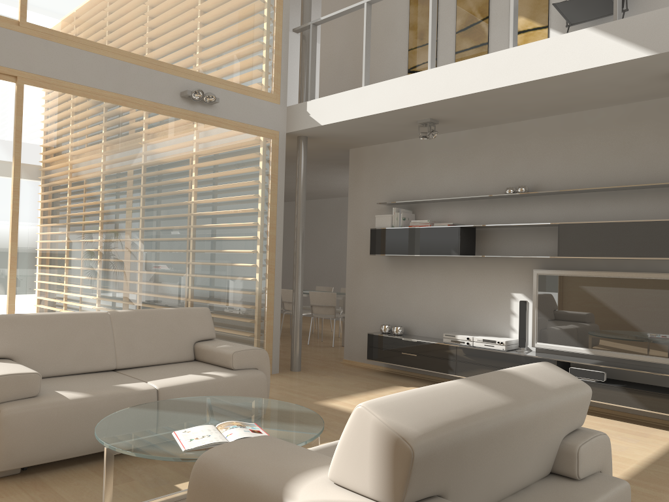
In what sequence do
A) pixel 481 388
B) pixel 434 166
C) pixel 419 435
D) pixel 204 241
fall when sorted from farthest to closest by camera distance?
pixel 434 166 → pixel 204 241 → pixel 481 388 → pixel 419 435

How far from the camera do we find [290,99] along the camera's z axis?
10469mm

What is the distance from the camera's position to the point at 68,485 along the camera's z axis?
3.14m

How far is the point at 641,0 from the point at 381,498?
199 inches

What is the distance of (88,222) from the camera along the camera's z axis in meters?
4.97

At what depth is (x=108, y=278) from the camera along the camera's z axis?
5105mm

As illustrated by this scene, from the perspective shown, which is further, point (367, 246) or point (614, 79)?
point (367, 246)

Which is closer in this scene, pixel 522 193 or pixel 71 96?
pixel 71 96

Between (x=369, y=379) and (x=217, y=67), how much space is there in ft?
11.9

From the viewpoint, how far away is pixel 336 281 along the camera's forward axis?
1276 centimetres

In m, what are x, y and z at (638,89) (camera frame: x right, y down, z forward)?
(2.42, -1.29, 4.62)

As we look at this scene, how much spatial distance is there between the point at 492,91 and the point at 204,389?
3251mm

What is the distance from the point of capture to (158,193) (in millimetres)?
5436

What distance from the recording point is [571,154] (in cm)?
536

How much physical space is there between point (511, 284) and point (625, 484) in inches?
139

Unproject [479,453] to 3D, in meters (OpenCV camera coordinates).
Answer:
(0.45, 0.63, 1.80)

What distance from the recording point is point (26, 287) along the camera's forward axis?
4628mm

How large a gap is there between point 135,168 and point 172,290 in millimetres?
1187

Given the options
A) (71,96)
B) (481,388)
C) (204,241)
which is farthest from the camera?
(204,241)

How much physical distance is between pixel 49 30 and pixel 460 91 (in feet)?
11.3

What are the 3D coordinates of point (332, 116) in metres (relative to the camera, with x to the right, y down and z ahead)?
(-0.02, -1.40, 6.02)

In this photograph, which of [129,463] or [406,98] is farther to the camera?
[406,98]

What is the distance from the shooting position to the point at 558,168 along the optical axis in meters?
5.44
